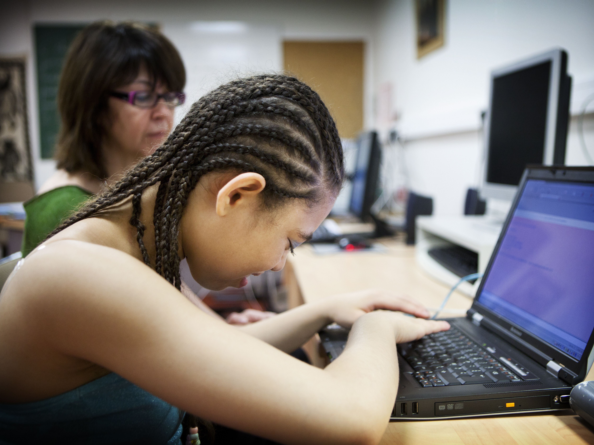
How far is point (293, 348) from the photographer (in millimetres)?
815

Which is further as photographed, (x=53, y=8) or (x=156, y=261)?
(x=53, y=8)

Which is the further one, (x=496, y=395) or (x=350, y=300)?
(x=350, y=300)

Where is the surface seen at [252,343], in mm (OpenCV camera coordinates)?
(-51, 137, 472)

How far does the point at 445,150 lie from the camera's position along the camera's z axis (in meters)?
2.11

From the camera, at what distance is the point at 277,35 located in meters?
3.76

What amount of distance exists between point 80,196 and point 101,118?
28 cm

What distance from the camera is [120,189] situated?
0.60 meters

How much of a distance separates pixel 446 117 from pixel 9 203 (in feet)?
11.7

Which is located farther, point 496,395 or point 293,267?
point 293,267

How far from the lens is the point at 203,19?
12.2 ft

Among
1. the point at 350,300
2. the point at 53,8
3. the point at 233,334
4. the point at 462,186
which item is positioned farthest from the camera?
the point at 53,8

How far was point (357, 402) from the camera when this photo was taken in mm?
469

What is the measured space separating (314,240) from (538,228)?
106 cm

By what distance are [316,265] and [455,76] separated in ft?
4.14

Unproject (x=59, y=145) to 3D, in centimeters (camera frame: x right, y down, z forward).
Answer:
(-68, -22, 120)

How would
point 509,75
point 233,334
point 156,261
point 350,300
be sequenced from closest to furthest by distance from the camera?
point 233,334 → point 156,261 → point 350,300 → point 509,75

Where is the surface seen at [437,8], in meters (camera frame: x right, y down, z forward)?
(0.73, -1.11, 2.14)

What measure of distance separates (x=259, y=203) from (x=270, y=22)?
365 cm

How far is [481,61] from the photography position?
175 centimetres

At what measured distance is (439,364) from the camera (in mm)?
612

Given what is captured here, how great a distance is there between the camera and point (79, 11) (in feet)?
12.0

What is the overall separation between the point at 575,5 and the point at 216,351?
1400mm
